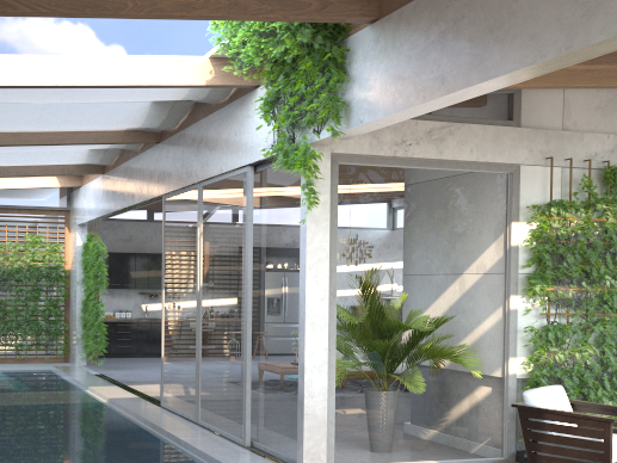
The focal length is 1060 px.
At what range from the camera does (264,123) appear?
9848 millimetres

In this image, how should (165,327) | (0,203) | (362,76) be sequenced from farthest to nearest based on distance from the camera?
(0,203)
(165,327)
(362,76)

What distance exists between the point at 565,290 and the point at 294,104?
2.96 metres

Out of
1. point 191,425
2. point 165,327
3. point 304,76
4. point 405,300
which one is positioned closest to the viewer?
point 304,76

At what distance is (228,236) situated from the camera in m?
10.9

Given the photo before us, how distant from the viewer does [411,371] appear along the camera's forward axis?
909cm

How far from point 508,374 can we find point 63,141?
22.5 feet

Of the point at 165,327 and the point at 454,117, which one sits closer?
the point at 454,117

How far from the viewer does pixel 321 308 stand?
8.76 m

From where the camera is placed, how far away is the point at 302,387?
872cm

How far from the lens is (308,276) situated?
8.73m

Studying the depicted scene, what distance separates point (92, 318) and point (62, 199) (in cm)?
325

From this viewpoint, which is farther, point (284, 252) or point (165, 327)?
point (165, 327)

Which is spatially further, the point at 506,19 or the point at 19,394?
the point at 19,394

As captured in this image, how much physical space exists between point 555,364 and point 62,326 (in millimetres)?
13765

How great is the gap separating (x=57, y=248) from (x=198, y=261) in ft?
32.6

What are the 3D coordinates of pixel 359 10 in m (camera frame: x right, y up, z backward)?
(0.36, 1.53, -7.53)

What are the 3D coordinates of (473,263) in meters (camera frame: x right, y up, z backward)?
(1.45, -0.28, -9.35)

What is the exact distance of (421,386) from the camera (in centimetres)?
912

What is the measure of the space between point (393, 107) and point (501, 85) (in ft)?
3.82

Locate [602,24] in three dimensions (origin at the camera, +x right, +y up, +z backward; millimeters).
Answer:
(1385, 972, -5126)

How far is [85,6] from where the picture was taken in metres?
6.85

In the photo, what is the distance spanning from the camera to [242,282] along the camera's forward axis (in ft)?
34.1
